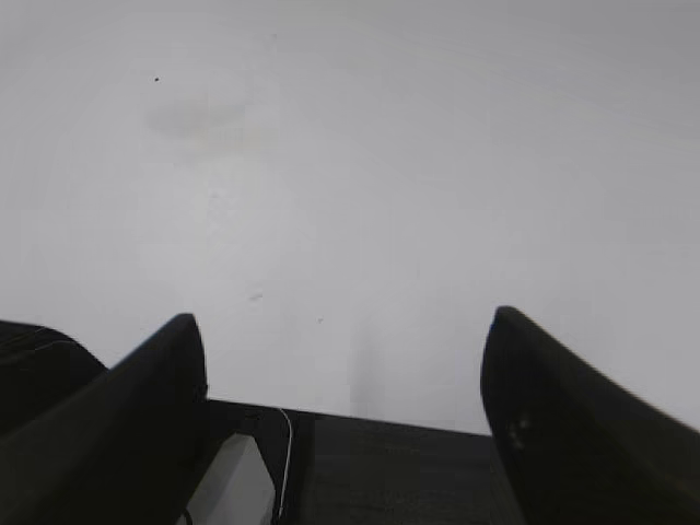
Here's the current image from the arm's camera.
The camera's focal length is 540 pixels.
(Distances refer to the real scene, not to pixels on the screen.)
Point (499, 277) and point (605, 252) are 2.2 inches apart.
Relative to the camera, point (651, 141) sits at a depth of 11.0 inches.
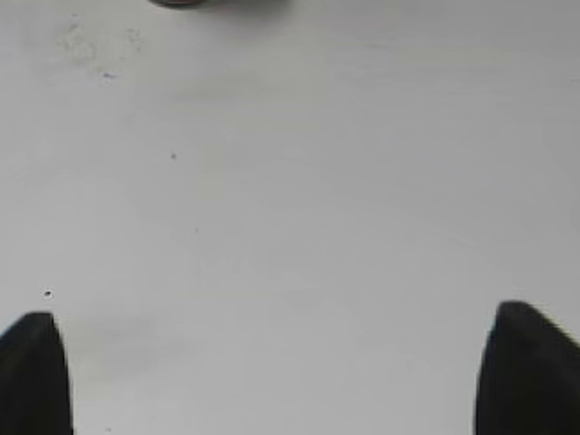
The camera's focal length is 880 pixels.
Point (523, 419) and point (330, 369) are 9.9 inches apart.
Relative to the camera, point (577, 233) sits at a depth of 15.5 inches.
